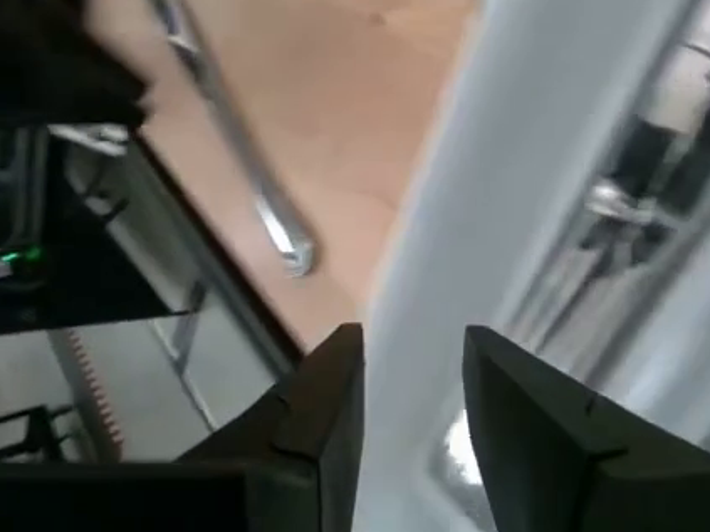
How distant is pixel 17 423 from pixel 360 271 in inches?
149.96

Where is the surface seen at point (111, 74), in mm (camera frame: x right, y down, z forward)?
(-117, -92, 262)

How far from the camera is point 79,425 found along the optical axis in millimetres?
3177

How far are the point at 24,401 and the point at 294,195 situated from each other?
158.24 inches

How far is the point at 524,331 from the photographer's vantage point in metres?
0.162

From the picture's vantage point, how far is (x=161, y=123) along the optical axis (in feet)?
1.098

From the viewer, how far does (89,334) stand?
2.966 meters

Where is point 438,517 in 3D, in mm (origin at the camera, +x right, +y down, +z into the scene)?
(29, 87, 189)

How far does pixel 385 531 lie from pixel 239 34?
0.226 m

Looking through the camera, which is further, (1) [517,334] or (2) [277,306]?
(2) [277,306]

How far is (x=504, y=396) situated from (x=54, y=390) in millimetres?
3809

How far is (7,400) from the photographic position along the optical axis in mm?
3689

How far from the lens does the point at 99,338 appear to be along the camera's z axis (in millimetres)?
2845

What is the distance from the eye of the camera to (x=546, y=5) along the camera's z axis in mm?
111

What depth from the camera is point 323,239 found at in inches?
9.34

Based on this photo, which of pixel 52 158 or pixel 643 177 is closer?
pixel 643 177

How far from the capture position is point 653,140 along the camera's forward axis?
12.9 cm

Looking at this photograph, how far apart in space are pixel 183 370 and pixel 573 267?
2.213m

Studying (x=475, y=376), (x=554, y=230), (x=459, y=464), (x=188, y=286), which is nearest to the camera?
(x=475, y=376)

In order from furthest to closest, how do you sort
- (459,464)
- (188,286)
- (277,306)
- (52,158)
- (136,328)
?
1. (136,328)
2. (188,286)
3. (52,158)
4. (277,306)
5. (459,464)

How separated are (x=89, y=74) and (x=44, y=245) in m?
0.329

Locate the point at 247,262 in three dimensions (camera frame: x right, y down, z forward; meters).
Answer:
(-0.056, -0.002, 0.284)

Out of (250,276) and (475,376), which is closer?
(475,376)
